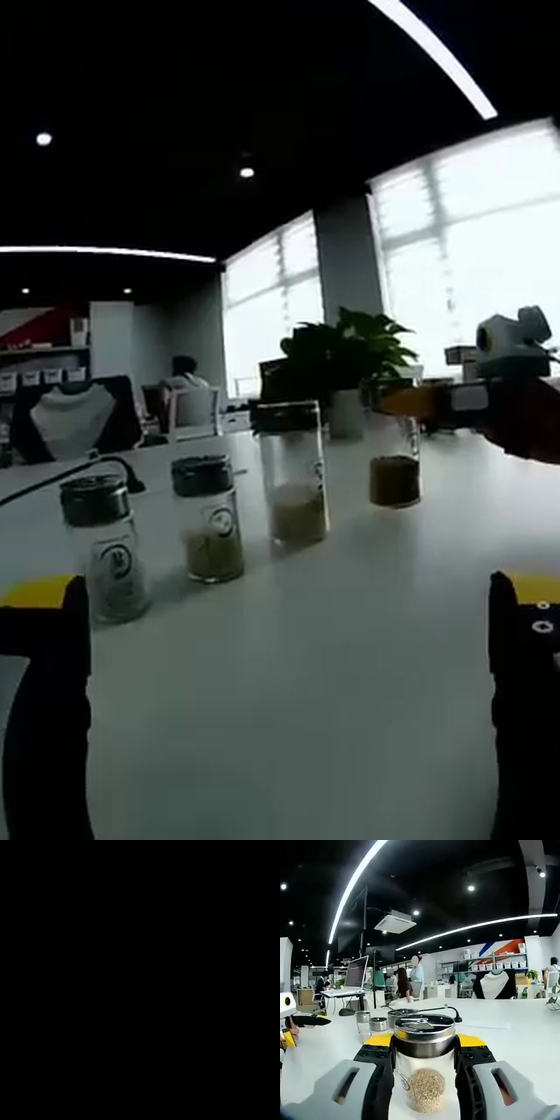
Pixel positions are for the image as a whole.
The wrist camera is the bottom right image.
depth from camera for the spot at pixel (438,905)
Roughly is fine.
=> around 2.87 metres
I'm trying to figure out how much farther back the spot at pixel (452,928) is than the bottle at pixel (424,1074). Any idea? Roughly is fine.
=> around 4.12 metres
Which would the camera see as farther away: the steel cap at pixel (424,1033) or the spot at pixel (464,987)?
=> the spot at pixel (464,987)
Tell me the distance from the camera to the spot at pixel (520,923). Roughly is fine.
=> around 3.02 metres
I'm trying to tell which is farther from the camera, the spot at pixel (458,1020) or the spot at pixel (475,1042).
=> the spot at pixel (458,1020)
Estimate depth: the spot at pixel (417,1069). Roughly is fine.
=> around 0.08 metres
